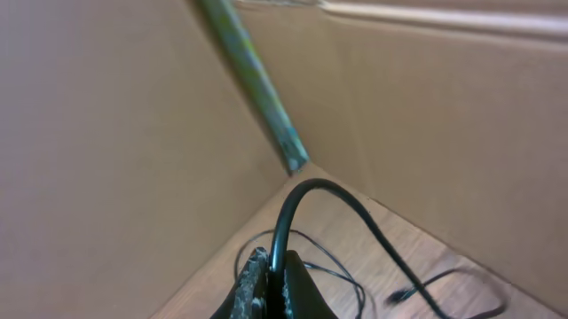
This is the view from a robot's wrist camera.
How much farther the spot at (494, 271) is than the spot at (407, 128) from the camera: 9.3 cm.
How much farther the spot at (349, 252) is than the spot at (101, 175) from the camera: 11.4 cm.
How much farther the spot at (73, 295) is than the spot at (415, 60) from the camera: 24.0 cm.
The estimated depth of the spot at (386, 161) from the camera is 46.9 cm.
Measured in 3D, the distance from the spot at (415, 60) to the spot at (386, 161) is 21.3 cm.
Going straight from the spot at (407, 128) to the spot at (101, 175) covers 47.3 cm.
